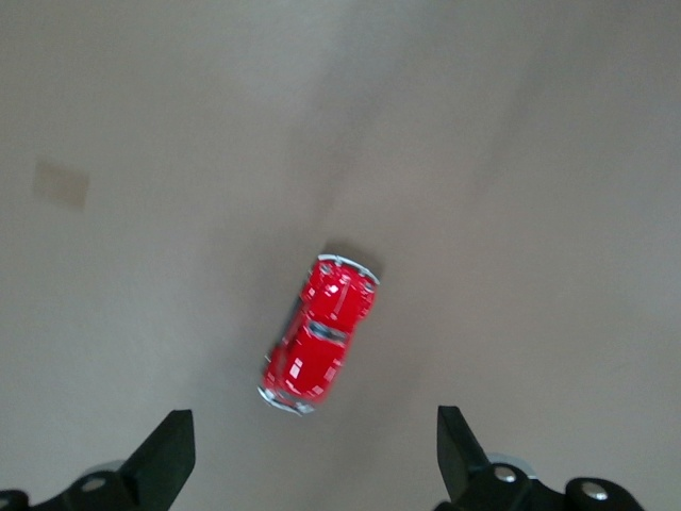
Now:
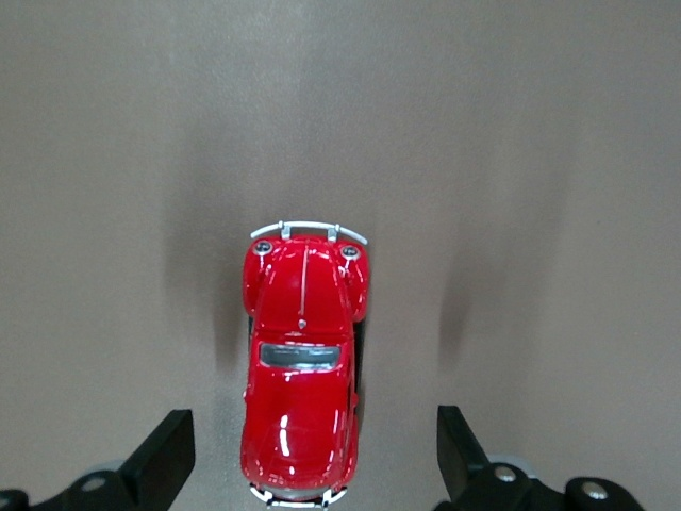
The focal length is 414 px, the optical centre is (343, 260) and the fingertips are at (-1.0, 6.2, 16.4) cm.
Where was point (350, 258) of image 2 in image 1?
[368, 290]
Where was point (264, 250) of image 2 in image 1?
[325, 270]
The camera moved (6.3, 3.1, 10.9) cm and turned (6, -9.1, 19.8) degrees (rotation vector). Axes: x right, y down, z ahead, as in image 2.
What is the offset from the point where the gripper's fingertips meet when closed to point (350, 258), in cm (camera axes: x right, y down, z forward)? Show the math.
Match in image 1: (368, 290)
Lens distortion: small
Corrected for the turn = (368, 290) rotated by (-6, 9.1, -19.8) degrees = (451, 312)
Disparity in x = 451 - 350 = 101 px
Pixels from centre = 451 - 343 = 108 px
Depth = (focal length * move right - pixels from centre * move ahead) / disparity = (414 * 6.3 - 108 * 10.9) / 101 = (2608.2 - 1177.2) / 101 = 1431 / 101 = 14.2 cm
Right of the camera = (x - centre x) * depth / focal length = (350 - 343) * 14.2 / 414 = 0.2 cm
Down from the camera = (y - centre y) * depth / focal length = (258 - 260) * 14.2 / 414 = -0.1 cm
Offset = (right, down, depth) - fingertips = (0.2, -0.1, 14.2) - (-1.0, 6.2, 16.4) = (1.2, -6.3, -2.2) cm
If I closed now, would that point be between the fingertips? no
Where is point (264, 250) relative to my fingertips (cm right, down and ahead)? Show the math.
Match in image 1: (325, 270)
Lens distortion: small
Corrected for the turn = (325, 270) rotated by (-6, 9.1, -19.8) degrees = (402, 307)
Disparity in x = 402 - 264 = 138 px
Pixels from centre = 402 - 343 = 59 px
Depth = (focal length * move right - pixels from centre * move ahead) / disparity = (414 * 6.3 - 59 * 10.9) / 138 = (2608.2 - 643.1) / 138 = 1965.1 / 138 = 14.2 cm
Right of the camera = (x - centre x) * depth / focal length = (264 - 343) * 14.2 / 414 = -2.7 cm
Down from the camera = (y - centre y) * depth / focal length = (250 - 260) * 14.2 / 414 = -0.3 cm
Offset = (right, down, depth) - fingertips = (-2.7, -0.3, 14.2) - (-1.0, 6.2, 16.4) = (-1.7, -6.5, -2.2) cm
If I closed now, would that point be between the fingertips? no
